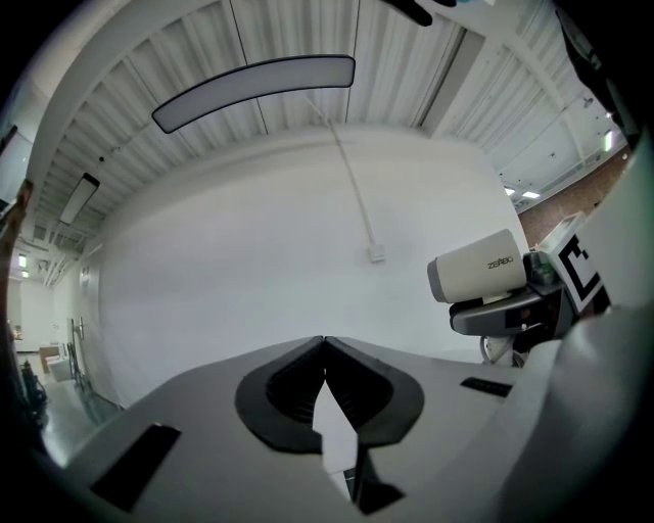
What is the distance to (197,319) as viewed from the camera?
0.664 m

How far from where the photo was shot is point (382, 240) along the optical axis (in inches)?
29.50

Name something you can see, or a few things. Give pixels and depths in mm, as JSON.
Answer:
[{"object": "plain white wall", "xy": [235, 276], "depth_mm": 712}]

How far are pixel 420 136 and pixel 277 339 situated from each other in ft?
5.754

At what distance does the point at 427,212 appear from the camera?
788 millimetres

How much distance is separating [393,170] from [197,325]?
147.5cm

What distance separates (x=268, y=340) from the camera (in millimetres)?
647

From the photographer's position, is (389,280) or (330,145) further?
(330,145)

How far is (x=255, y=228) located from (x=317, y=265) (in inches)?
15.13

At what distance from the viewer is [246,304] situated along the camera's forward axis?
2.240ft

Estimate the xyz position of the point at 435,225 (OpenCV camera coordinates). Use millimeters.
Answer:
(629, -207, 772)

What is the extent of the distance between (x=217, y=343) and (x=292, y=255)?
2.003 feet

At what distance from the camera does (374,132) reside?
941mm

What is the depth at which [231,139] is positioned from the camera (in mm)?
901

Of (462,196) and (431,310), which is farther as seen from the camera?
(462,196)

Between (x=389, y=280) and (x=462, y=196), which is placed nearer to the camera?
(x=389, y=280)

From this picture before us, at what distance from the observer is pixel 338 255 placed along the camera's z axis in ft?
2.400

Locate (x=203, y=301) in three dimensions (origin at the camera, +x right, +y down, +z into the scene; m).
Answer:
(-0.659, 0.220, 0.685)
